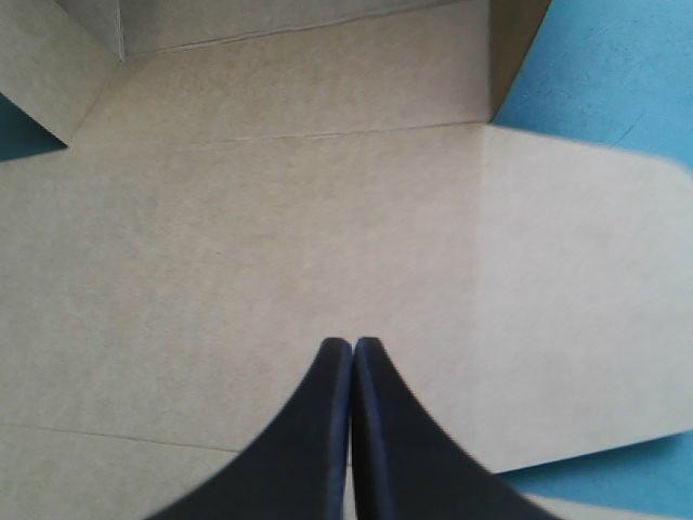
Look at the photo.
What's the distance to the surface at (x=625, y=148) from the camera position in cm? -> The surface at (x=625, y=148) sits about 32.5 centimetres away.
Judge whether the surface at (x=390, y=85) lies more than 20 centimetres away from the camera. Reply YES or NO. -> YES
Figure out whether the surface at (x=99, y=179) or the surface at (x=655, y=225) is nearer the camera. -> The surface at (x=655, y=225) is closer.
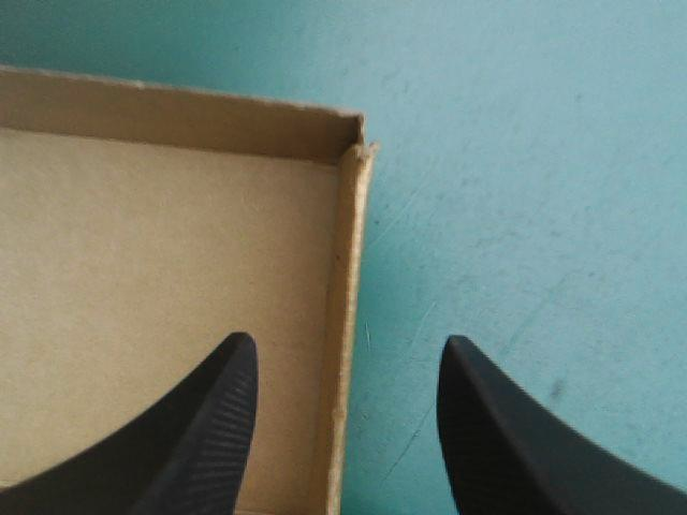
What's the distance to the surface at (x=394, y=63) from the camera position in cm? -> The surface at (x=394, y=63) sits about 26.1 centimetres away.
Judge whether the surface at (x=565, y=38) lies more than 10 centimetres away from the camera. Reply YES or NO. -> YES
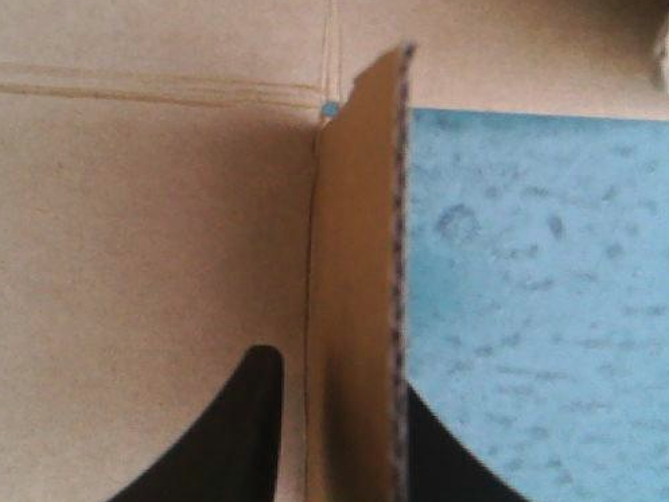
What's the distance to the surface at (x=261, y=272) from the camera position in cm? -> The surface at (x=261, y=272) sits about 15.3 centimetres away.
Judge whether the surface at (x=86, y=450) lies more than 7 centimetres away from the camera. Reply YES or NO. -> YES
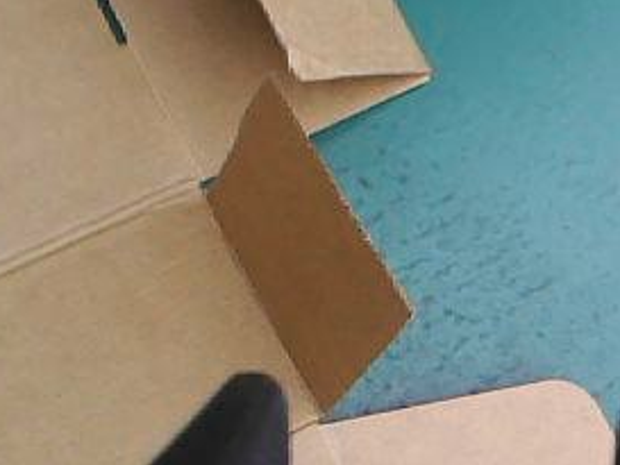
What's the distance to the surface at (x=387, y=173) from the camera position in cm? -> The surface at (x=387, y=173) sits about 43.4 centimetres away.
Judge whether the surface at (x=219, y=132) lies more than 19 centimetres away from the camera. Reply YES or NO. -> YES
